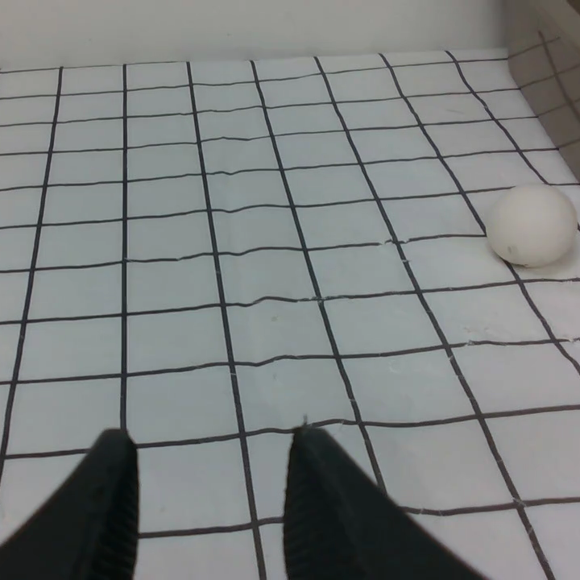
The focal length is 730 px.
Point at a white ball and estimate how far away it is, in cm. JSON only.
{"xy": [532, 218], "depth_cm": 34.5}
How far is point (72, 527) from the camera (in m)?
0.084
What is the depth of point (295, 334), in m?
0.334
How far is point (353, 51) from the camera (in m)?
0.554
